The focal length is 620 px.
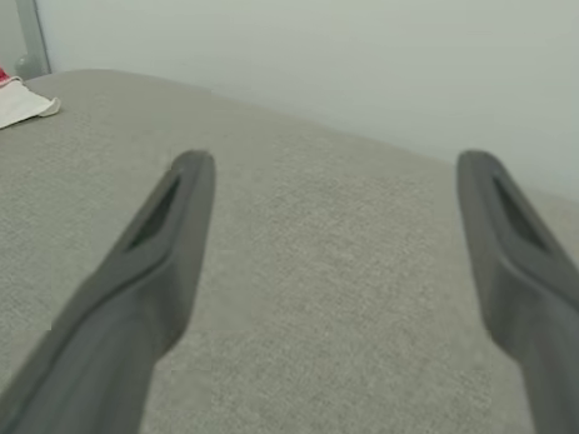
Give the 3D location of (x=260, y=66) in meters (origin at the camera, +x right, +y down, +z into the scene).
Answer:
(-0.037, -0.187, 0.747)

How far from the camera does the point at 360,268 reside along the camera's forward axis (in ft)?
1.149

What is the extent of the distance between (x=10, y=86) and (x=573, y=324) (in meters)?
0.628

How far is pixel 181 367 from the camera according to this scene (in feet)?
0.977

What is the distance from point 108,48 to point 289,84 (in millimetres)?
345

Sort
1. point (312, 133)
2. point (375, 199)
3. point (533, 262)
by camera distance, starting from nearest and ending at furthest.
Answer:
point (533, 262)
point (375, 199)
point (312, 133)

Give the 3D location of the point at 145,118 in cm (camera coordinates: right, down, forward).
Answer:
(-12.6, -8.8, 53.7)

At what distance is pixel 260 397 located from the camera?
11.11 inches

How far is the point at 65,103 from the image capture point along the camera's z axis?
1.879 ft

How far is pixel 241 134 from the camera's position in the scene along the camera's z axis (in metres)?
0.513

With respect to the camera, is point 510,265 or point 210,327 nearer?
point 510,265

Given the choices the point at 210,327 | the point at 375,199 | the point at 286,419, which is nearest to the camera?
the point at 286,419

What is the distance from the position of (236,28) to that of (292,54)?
0.285ft

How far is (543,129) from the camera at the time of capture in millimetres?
563

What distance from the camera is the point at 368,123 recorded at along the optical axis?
2.246ft

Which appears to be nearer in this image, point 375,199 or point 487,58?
point 375,199

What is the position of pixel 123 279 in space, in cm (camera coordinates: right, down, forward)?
(-2.2, 0.8, 8.3)

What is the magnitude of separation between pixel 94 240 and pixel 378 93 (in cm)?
38.4

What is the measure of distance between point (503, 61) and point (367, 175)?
21.5cm

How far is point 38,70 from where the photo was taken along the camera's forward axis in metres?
1.026

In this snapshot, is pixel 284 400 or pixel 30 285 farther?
pixel 30 285

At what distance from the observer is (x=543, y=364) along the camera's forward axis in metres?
0.074

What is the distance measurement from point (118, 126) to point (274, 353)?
11.47 inches
